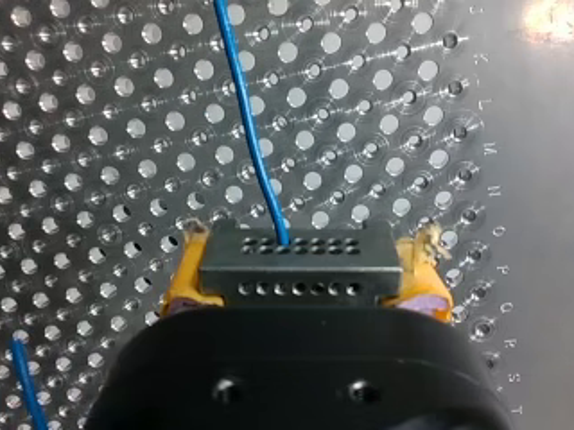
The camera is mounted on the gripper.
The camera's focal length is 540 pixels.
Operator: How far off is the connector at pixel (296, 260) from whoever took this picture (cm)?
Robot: It's 11.8 cm away.
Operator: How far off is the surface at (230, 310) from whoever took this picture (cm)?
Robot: It's 8.7 cm away.
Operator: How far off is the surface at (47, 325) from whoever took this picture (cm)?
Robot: It's 30.3 cm away.
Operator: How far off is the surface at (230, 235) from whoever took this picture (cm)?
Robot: It's 12.8 cm away.
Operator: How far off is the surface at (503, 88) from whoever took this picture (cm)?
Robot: It's 23.9 cm away.
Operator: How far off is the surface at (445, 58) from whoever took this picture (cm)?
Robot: It's 23.9 cm away.
